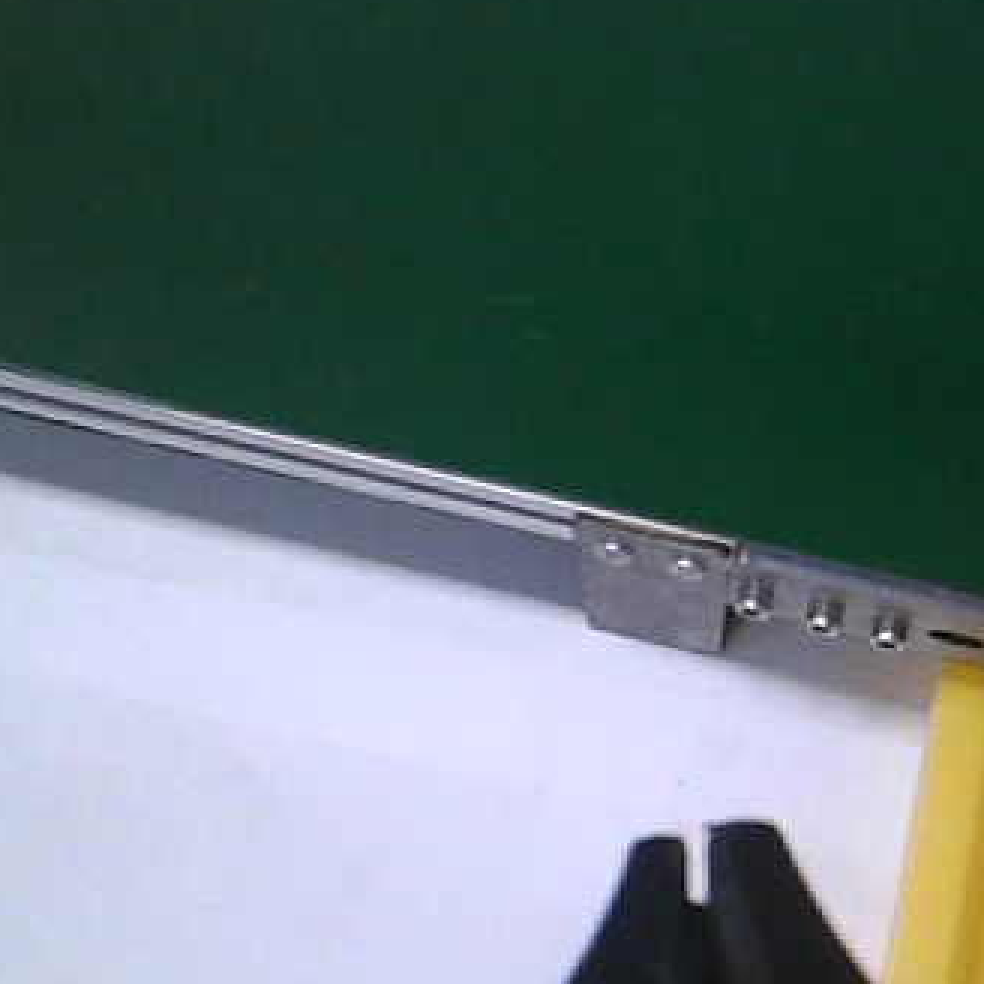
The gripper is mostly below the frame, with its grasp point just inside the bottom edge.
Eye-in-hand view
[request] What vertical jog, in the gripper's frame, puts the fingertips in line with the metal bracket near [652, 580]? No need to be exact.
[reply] Down by 5 centimeters.
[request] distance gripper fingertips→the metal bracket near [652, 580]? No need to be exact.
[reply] Around 20 centimeters.
